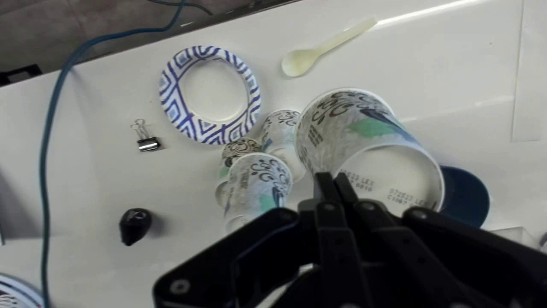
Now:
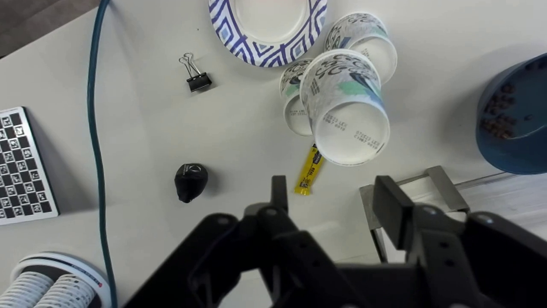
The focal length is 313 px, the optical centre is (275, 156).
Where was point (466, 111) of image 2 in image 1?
hidden
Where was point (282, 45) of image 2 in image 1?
[223, 125]
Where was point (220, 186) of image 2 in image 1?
[164, 229]
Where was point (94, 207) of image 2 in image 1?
[38, 236]
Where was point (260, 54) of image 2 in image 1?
[203, 132]
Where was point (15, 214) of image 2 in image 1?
out of view
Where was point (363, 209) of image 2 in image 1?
hidden
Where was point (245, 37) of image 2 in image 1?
[192, 114]
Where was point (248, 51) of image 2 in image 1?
[193, 129]
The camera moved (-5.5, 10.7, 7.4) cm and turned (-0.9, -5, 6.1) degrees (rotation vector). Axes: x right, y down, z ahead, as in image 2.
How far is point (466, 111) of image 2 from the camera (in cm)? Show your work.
Match in image 1: hidden, so can't triangulate
Depth by eye ≈ 48.4 cm
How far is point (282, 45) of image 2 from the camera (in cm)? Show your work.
Match in image 1: (223, 125)
Lens distortion: small
Without the rotation = (223, 125) rotated by (0.9, 5, -6.1) degrees = (247, 125)
Parallax in y = 125 − 45 = 80 px
Pixels from centre = 125 − 156 = -31 px
Depth = (focal length × move down − pixels from centre × move ahead) ÷ parallax = (313 × 10.7 − (-31) × 7.4) ÷ 80 = (3349.1 − (-229.4)) ÷ 80 = 3578.5 ÷ 80 = 44.7 cm
